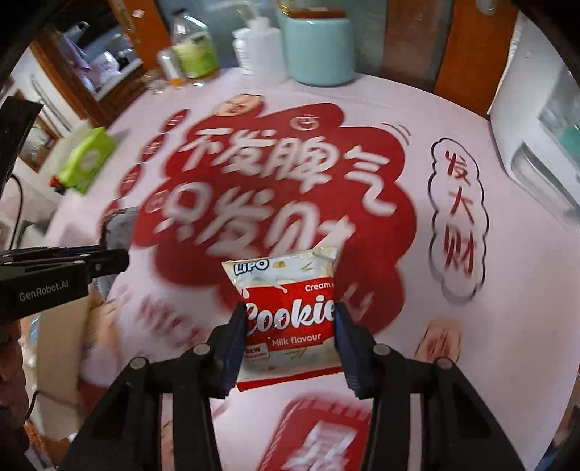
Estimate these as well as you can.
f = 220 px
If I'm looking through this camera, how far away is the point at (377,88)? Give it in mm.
271mm
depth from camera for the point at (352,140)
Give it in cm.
23.1cm
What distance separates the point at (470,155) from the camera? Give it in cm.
20.8cm
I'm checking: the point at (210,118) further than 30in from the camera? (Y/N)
N
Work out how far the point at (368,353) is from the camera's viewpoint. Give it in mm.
75mm
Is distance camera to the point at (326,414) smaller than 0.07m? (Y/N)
N
